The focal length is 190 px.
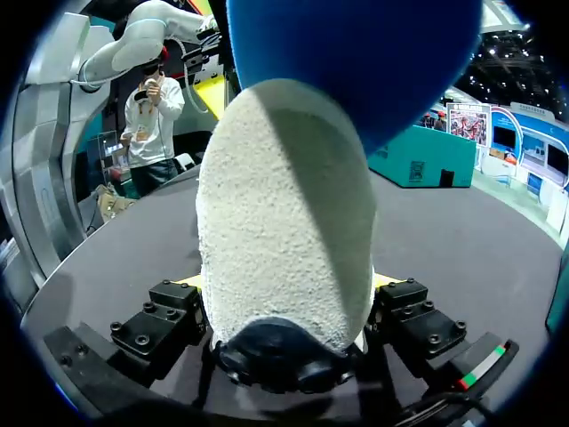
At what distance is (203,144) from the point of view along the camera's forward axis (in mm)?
2407

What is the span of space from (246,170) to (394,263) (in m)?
0.17

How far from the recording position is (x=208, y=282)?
0.06m

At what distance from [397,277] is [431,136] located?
350 mm

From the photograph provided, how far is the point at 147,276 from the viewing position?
14.2cm

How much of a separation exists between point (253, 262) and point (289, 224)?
0.050 ft

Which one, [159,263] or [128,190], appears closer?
[159,263]

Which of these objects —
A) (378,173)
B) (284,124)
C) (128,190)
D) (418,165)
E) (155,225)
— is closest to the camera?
(284,124)

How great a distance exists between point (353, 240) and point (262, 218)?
27 mm

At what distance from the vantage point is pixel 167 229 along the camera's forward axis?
0.23 meters

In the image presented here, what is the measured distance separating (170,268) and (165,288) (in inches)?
4.48

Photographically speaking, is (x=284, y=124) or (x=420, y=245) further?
(x=420, y=245)

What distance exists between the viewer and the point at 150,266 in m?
0.16

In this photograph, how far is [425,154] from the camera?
325 millimetres

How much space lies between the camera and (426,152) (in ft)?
1.06

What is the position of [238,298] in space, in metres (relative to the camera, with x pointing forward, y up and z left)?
(0.053, -0.029, 0.016)

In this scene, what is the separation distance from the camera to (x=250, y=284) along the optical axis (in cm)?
5.2

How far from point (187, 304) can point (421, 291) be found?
0.10 meters

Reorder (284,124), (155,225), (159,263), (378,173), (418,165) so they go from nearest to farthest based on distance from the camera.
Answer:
(284,124)
(159,263)
(155,225)
(418,165)
(378,173)

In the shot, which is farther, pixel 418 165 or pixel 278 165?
pixel 418 165

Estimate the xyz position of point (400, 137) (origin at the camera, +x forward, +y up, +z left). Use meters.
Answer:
(0.344, 0.148, -0.246)

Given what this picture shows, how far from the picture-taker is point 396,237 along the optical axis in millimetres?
197

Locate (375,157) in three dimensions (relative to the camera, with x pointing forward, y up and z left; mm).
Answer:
(474, 132, -241)
